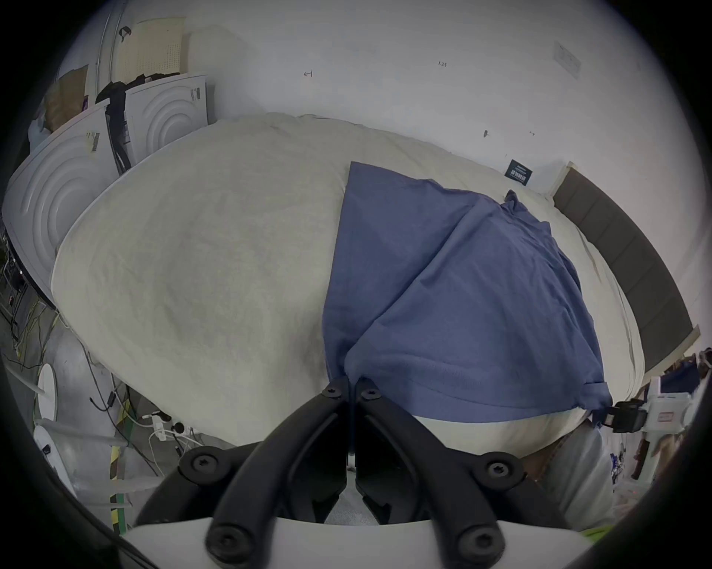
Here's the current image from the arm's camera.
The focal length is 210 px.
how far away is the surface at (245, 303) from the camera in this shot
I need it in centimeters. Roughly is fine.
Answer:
It's 19 centimeters away.
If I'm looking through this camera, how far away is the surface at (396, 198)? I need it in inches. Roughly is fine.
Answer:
Somewhere near 14 inches.
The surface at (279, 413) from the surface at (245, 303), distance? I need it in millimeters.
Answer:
111 millimeters or so.
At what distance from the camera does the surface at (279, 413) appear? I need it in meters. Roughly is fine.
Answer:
Estimated at 0.14 meters.
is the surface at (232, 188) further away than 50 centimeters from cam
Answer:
no
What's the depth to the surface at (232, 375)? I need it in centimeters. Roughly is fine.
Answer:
I'd say 15 centimeters.
